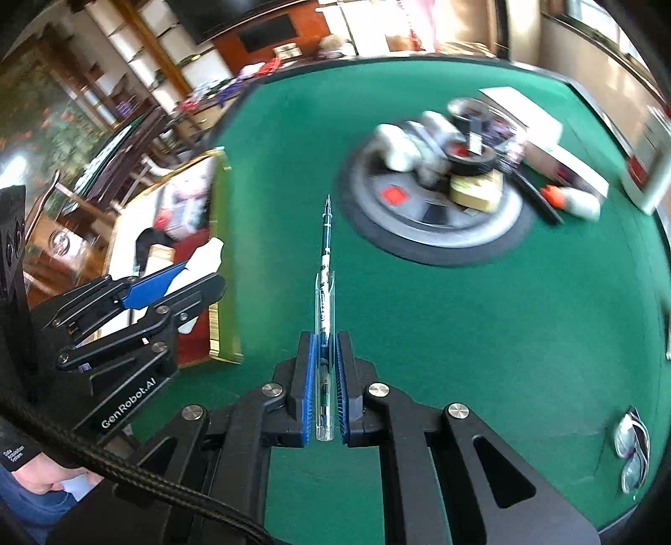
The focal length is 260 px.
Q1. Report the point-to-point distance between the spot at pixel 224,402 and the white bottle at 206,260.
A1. Approx. 15.5 centimeters

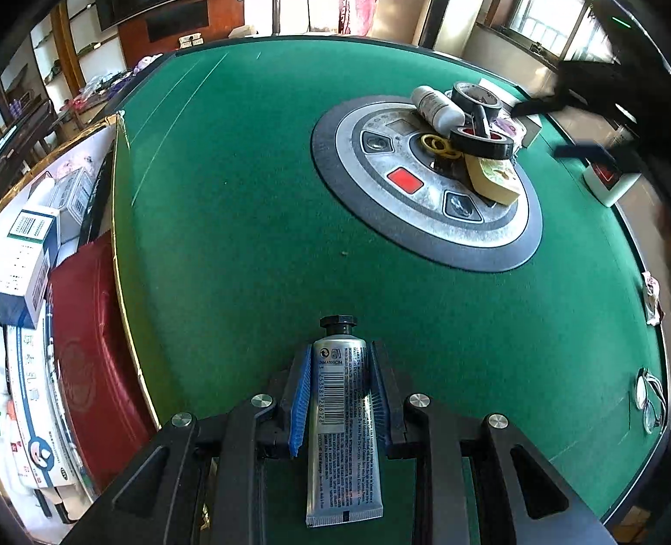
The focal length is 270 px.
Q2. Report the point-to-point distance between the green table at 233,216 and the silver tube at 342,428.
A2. Approx. 14.2 centimeters

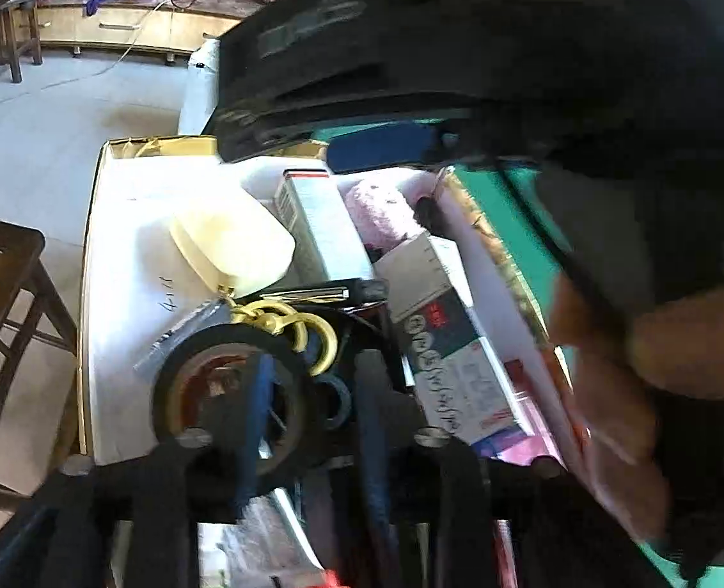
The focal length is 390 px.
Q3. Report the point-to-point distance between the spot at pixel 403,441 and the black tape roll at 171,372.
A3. Approx. 8.5 centimeters

